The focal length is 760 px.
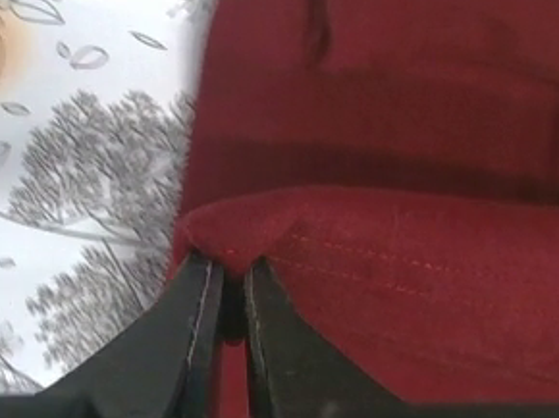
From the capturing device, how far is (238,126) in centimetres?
19.5

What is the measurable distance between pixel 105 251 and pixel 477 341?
97 millimetres

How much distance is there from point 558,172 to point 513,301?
59 mm

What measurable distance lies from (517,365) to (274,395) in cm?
12.0

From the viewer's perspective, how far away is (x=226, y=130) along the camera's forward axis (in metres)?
0.195

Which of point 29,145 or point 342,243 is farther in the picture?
point 29,145

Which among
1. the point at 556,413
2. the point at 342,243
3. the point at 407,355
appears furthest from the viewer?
the point at 407,355

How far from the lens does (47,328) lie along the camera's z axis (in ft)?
0.673

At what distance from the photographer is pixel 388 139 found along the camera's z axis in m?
0.204

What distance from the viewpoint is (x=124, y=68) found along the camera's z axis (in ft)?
0.607

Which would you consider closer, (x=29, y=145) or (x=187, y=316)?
(x=187, y=316)

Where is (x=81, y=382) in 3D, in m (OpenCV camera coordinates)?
(-0.022, 0.019, 0.083)

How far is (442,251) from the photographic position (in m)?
0.167

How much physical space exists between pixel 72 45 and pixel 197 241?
0.212 ft

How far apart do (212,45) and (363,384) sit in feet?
0.400

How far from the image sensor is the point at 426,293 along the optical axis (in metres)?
0.173

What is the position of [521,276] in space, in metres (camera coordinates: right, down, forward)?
(0.054, 0.015, 0.173)

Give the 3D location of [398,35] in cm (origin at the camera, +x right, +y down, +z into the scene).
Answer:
(3.0, -4.4, 19.4)

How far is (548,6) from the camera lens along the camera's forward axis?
201mm

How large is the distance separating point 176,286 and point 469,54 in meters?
0.116

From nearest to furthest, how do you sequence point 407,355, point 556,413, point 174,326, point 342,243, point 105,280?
1. point 556,413
2. point 174,326
3. point 342,243
4. point 407,355
5. point 105,280

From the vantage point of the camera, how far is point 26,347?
206 mm
